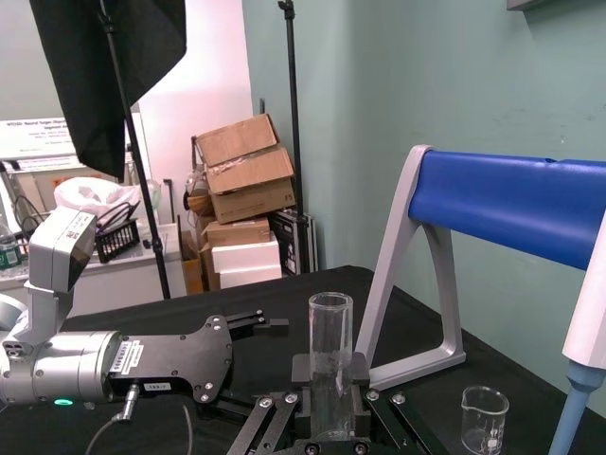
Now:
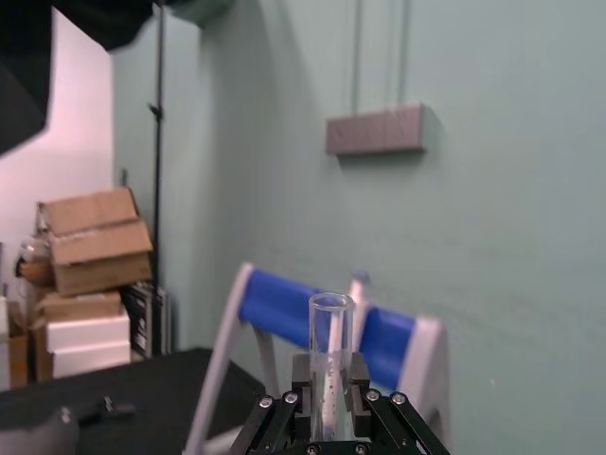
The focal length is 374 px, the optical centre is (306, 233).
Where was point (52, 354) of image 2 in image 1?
[218, 275]
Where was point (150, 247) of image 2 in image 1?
[291, 173]
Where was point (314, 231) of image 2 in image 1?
[485, 125]
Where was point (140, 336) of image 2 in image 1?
[290, 260]
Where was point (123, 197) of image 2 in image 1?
[263, 124]
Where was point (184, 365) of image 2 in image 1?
[335, 283]
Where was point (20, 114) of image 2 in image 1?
[162, 40]
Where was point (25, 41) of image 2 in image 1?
out of view
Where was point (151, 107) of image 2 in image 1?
[281, 3]
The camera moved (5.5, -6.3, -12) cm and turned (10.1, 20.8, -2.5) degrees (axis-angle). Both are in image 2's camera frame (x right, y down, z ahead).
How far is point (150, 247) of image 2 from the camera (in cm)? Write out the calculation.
Same point in image 1: (291, 173)
Lens distortion: small
Without the rotation = (291, 173) rotated by (-10.1, -20.8, 2.5) degrees = (149, 234)
Disparity in y = 234 − 247 = -13 px
Pixels from centre = 234 − 233 = 1 px
Depth = (focal length × move down − pixels from centre × move ahead) / disparity = (374 × (-6.3) − 1 × (-12)) / (-13) = (-2356.2 − (-12)) / (-13) = -2344.2 / (-13) = 180.3 cm
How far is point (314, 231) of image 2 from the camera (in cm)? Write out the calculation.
Same point in image 1: (485, 125)
Lens distortion: small
Without the rotation = (485, 125) rotated by (-10.1, -20.8, 2.5) degrees = (337, 205)
Disparity in y = 205 − 231 = -26 px
Pixels from centre = 205 − 233 = -28 px
Depth = (focal length × move down − pixels from centre × move ahead) / disparity = (374 × (-6.3) − (-28) × (-12)) / (-26) = (-2356.2 − 336) / (-26) = -2692.2 / (-26) = 103.5 cm
